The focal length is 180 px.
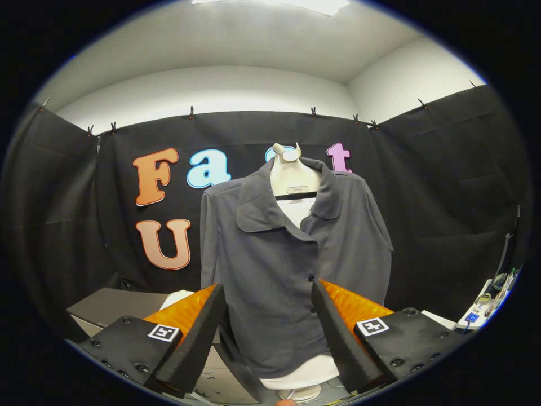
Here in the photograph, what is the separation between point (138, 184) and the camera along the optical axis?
0.841m

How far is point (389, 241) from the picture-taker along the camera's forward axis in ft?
1.190

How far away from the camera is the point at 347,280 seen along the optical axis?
354mm

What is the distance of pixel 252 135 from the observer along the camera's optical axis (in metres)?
1.051

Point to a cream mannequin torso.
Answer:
(294, 175)

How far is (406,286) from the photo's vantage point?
0.890 m

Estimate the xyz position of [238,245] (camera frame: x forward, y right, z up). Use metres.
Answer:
(0.351, -0.064, -0.096)

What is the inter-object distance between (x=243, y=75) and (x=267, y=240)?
193.9 centimetres

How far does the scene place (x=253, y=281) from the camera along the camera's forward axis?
13.34 inches

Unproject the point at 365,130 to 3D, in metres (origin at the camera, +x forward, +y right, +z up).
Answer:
(1.272, 0.811, 0.709)

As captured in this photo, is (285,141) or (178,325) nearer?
(178,325)

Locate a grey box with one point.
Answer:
(111, 308)

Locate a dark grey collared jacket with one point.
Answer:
(284,265)

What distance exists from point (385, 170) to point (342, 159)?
1.294 feet

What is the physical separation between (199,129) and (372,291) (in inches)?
47.35

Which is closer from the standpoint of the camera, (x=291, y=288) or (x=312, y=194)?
(x=291, y=288)

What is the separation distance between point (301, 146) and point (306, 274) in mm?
978

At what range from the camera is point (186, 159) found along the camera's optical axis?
0.937 meters

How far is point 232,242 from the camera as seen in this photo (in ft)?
1.149

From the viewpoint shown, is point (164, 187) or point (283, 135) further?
point (283, 135)
